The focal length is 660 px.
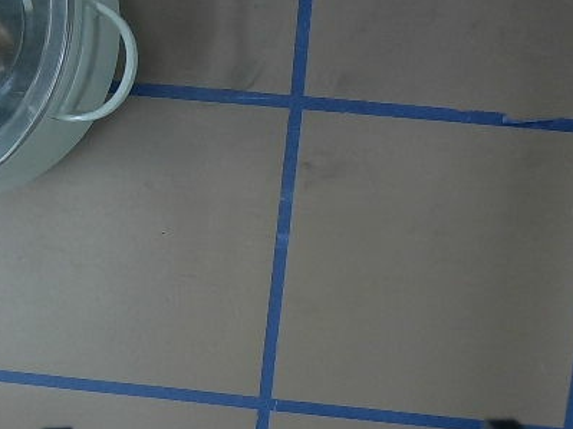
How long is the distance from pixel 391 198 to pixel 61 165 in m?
0.25

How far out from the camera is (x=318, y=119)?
50.0cm

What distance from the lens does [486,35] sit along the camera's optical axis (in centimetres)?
49.5

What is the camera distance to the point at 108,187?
0.50 meters

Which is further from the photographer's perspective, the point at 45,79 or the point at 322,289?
the point at 322,289

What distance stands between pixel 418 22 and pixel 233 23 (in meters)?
0.14

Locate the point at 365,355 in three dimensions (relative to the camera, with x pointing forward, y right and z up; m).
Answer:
(0.528, 0.061, -0.109)

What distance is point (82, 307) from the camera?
1.692 ft

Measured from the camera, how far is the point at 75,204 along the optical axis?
50.3 centimetres

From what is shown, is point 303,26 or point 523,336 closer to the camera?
point 303,26

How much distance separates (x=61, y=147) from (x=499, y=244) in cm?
32.8

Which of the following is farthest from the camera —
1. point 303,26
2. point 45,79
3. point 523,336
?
point 523,336

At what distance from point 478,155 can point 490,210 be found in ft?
0.14

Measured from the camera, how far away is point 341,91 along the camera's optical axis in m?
0.50

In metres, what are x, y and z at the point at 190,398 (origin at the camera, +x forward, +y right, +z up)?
(0.530, -0.077, -0.146)

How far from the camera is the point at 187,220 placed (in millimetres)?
508

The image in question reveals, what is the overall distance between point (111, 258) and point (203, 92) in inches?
5.82

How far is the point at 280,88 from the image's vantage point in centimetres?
49.5

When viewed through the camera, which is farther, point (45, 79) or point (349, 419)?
point (349, 419)

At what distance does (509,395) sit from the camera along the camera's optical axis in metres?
0.54

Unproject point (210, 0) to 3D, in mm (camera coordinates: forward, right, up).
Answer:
(484, -56, 159)

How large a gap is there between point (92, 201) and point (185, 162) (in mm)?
79

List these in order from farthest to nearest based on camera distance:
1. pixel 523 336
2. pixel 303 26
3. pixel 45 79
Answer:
1. pixel 523 336
2. pixel 303 26
3. pixel 45 79
